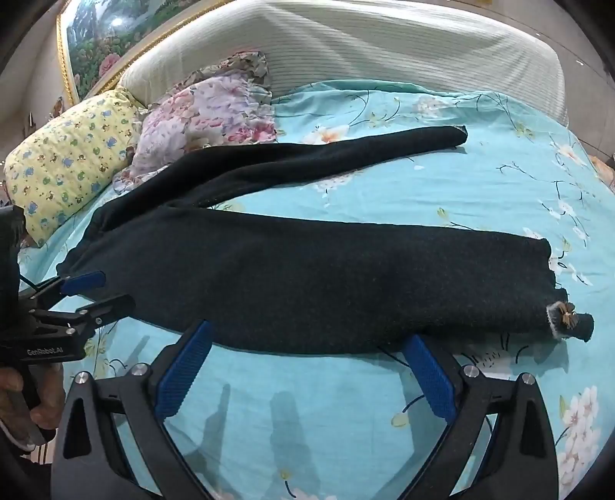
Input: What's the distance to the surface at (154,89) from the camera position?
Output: 442 millimetres
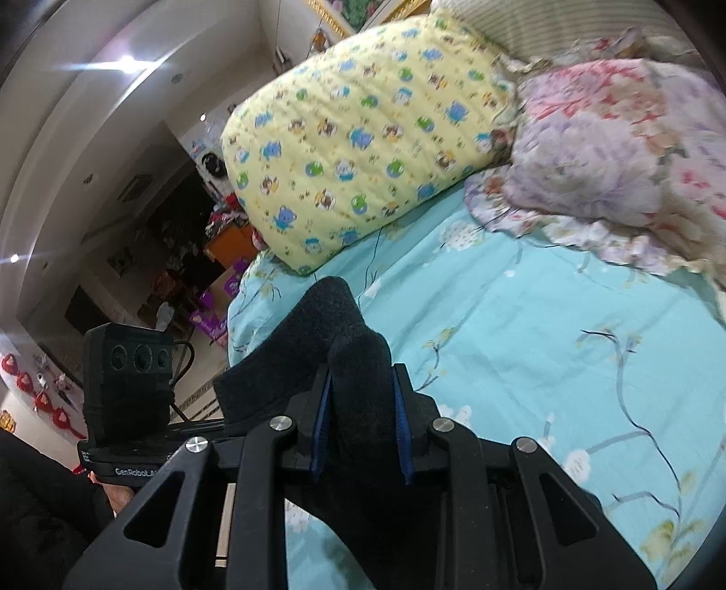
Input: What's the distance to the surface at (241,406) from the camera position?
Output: 145 millimetres
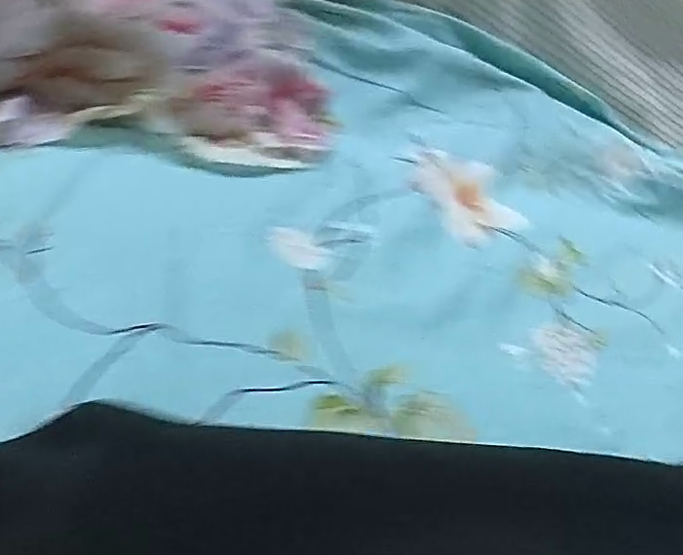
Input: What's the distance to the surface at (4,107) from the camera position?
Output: 314 millimetres
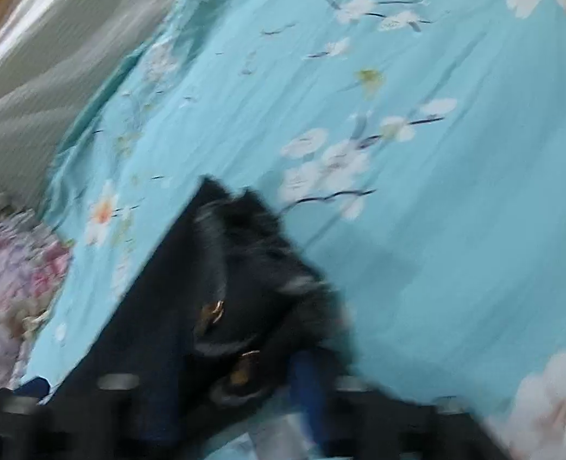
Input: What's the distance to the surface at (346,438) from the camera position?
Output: 68 millimetres
